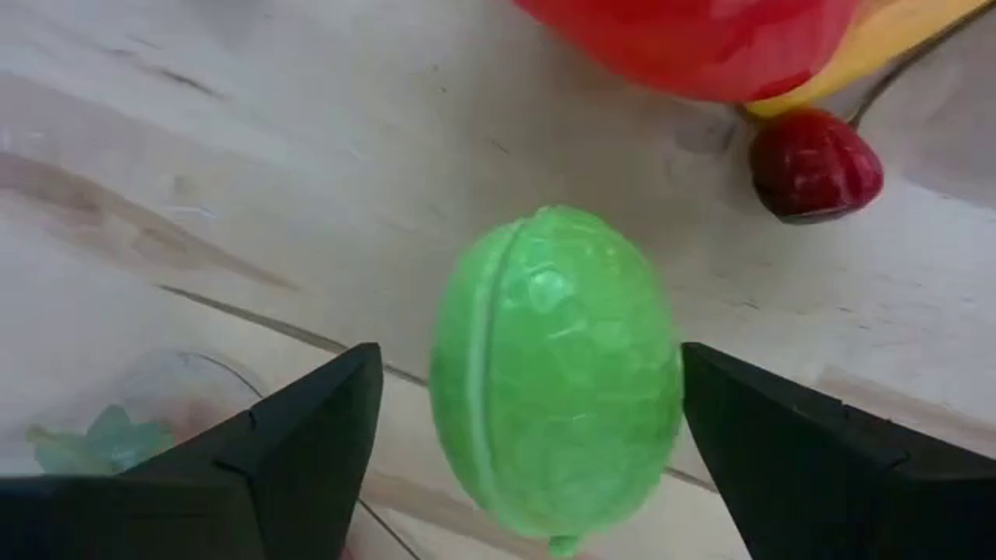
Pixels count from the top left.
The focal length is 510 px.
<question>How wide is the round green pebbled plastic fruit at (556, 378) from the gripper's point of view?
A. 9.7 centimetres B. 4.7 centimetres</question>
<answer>B.</answer>
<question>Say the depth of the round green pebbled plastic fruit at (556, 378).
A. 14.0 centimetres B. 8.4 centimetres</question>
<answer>B.</answer>
